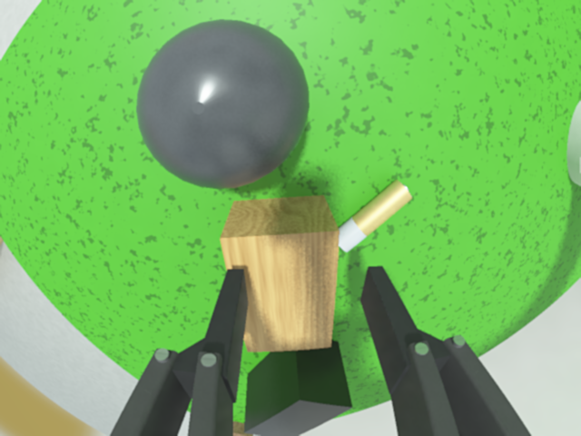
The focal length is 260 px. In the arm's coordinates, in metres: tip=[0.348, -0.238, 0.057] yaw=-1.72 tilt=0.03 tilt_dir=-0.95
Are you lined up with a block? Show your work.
Block: at (285, 270)
Where the gripper would land: (304, 277)
Gap right in the picture ≈ -0.009 m
Gap up in the picture ≈ 0.005 m
Picture right, in the arm's axes = (cos(yaw), sin(yaw)) = (cos(-1.72), sin(-1.72)) = (-0.149, -0.989)
Picture up, in the arm's axes = (-sin(yaw), cos(yaw)) = (0.989, -0.149)
Move = gap right * picture right + gap up * picture up = -0.009 * (-0.149, -0.989) + 0.005 * (0.989, -0.149) = (0.006, 0.008) m
Target = tip + move = (0.348, -0.238) + (0.006, 0.008) = (0.354, -0.230) m
Length of the move = sqrt(0.006^2 + 0.008^2) = 0.010 m
Lined up (within 0.02 m)? 0.010 < 0.02, so yes
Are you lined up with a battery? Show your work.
Battery: at (373, 214)
Where the gripper would land: (304, 277)
Gap right in the picture ≈ 0.041 m
Gap up in the picture ≈ 0.018 m
Picture right, in the arm's axes = (cos(yaw), sin(yaw)) = (cos(-1.72), sin(-1.72)) = (-0.149, -0.989)
Picture up, in the arm's axes = (-sin(yaw), cos(yaw)) = (0.989, -0.149)
Move = gap right * picture right + gap up * picture up = 0.041 * (-0.149, -0.989) + 0.018 * (0.989, -0.149) = (0.012, -0.043) m
Target = tip + move = (0.348, -0.238) + (0.012, -0.043) = (0.360, -0.281) m
Length of the move = sqrt(0.012^2 + (-0.043)^2) = 0.045 m
Lined up (within 0.02 m)? 0.045 >= 0.02, so no
